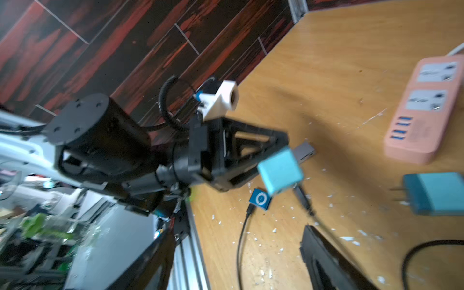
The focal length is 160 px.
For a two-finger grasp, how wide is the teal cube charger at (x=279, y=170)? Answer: 3 cm.
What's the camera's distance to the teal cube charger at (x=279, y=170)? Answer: 15 cm.
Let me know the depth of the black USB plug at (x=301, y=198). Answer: 28 cm.
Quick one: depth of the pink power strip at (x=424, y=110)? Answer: 22 cm.
